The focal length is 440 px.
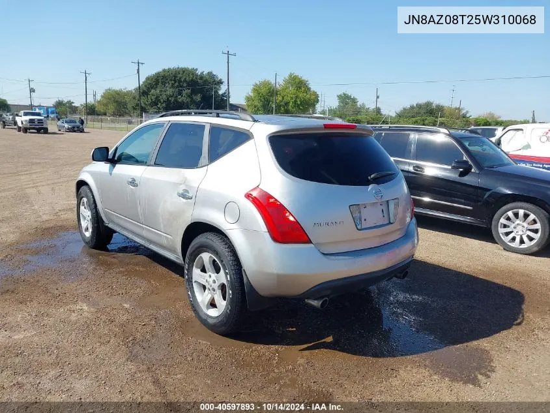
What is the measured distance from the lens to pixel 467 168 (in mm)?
6787

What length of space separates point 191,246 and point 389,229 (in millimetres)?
1644

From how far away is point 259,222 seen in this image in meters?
3.07

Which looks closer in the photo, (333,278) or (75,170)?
(333,278)

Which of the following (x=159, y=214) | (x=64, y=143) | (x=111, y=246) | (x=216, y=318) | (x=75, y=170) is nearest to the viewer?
(x=216, y=318)

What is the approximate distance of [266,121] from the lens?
11.6 ft

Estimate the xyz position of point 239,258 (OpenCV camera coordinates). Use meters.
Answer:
(-0.26, 0.38, 3.22)

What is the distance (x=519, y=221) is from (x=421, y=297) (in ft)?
8.94

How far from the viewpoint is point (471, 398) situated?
2.83 metres

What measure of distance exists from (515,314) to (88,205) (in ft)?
16.3

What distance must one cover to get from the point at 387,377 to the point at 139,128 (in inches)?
143

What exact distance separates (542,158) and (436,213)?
15.8ft

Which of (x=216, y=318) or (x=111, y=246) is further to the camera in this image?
(x=111, y=246)

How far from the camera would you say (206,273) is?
11.7ft

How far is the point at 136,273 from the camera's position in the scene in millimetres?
4944

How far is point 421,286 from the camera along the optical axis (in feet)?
15.8

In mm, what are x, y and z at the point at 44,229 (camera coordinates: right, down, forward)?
(-3550, 361, 6724)

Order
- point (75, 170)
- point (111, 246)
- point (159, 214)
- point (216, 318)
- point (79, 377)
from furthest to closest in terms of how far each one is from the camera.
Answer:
point (75, 170)
point (111, 246)
point (159, 214)
point (216, 318)
point (79, 377)

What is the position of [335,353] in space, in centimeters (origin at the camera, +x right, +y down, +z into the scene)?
(46, 112, 334)

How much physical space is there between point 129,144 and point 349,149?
2703 mm

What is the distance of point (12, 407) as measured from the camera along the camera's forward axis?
104 inches

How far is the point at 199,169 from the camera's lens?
148 inches
